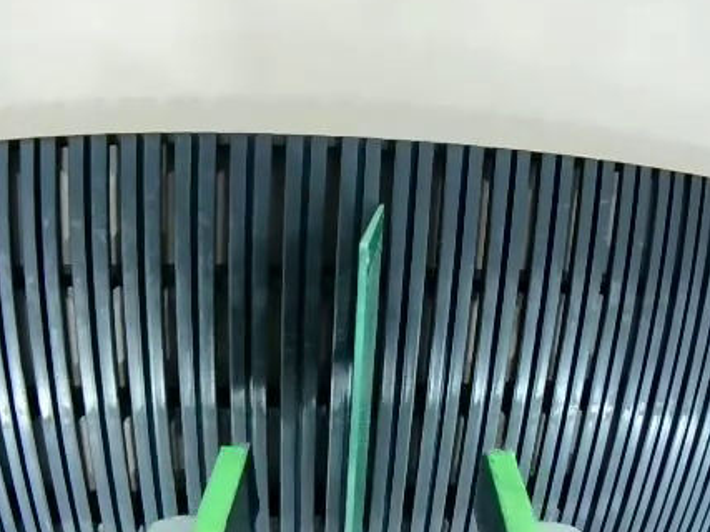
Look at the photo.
Give the depth of the surface at x=471, y=278 relative to the camera. Tell me briefly. Answer: That's 18.3 centimetres.
Which object lies further away from the lens, the surface at x=707, y=509 or the surface at x=340, y=128? Tell me briefly. Answer: It would be the surface at x=707, y=509.
Camera distance of the surface at x=49, y=83? Tell me briefly. Answer: Roughly 17.1 centimetres.
Give the 3D distance separating the surface at x=702, y=243 and the surface at x=471, y=278. Tell me briefly. Answer: About 9.6 centimetres, straight-line.
From where this photo was taken, how far away is the surface at x=702, y=243? Tell me briefly. Answer: Estimated at 19.6 centimetres.
